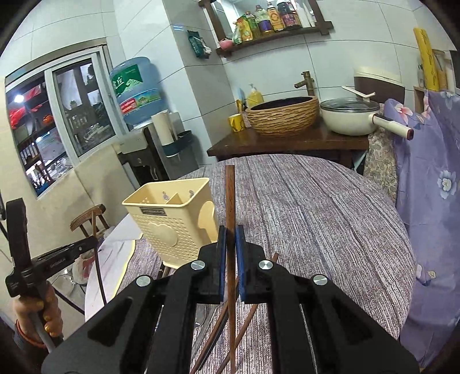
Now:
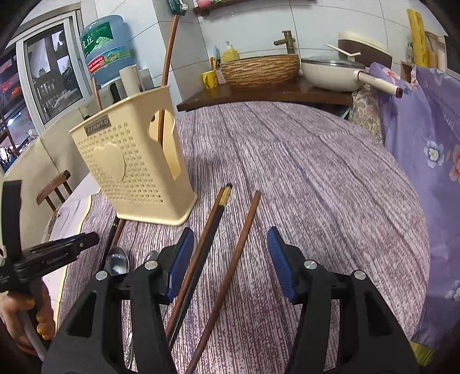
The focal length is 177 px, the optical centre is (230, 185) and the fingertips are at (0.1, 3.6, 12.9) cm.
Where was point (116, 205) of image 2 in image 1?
[163, 256]
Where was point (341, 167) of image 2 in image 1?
[345, 229]
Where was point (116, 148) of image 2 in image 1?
[170, 228]
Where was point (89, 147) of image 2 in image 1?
[144, 220]
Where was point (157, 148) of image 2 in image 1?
[203, 233]
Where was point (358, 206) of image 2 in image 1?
[352, 264]
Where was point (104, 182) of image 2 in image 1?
[155, 242]
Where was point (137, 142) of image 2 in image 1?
[190, 231]
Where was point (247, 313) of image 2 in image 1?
[260, 338]
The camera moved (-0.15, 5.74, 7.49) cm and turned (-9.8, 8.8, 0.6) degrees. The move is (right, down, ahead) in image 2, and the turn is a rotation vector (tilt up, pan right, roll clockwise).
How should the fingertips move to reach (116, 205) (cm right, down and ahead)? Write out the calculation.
In image 1: (163, 256)
Lens distortion: too large to triangulate
Depth by eye ≈ 21.4 cm
Right of the camera ≈ -16.4 cm
Down from the camera ≈ 2.8 cm
Offset = (right, down, depth) - fingertips = (-16.4, 2.8, 21.4) - (0.1, 3.6, 12.9) = (-16.5, -0.8, 8.5) cm
Would closing now pinch that exact spot? no
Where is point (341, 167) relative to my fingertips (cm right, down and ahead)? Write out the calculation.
In image 1: (345, 229)
Lens distortion: too large to triangulate
Depth by eye ≈ 23.0 cm
Right of the camera ≈ 16.9 cm
Down from the camera ≈ -2.8 cm
Offset = (right, down, depth) - fingertips = (16.9, -2.8, 23.0) - (0.1, 3.6, 12.9) = (16.8, -6.4, 10.1) cm
Would closing now pinch that exact spot? no
